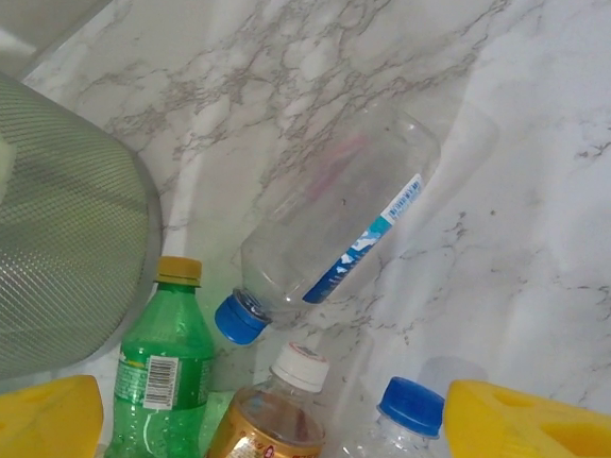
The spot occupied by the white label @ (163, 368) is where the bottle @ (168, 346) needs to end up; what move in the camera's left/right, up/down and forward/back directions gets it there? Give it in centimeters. 0.2 to the left / 1.2 down / 0.5 back
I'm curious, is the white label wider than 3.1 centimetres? no
